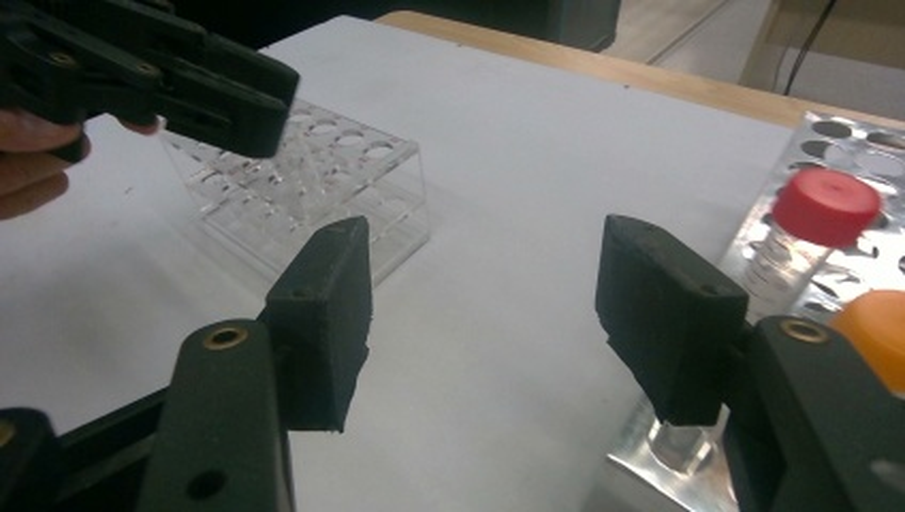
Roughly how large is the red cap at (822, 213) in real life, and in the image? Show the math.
Actual size ≈ 2.0 cm
Endpoints: (807, 240), (846, 174)
Size in pixels = √((846 − 807)² + (240 − 174)²) = 77 px
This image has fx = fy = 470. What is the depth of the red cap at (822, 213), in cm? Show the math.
Distance from the camera = focal length × actual size / size in pixels = 470 × 2.0 / 77 = 12.2 cm
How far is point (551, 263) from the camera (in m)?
0.286
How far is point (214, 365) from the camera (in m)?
0.063
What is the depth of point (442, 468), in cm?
20.4
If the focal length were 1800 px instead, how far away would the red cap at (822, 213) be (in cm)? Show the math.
Distance from the camera = focal length × actual size / size in pixels = 1800 × 2.0 / 77 = 46.8 cm
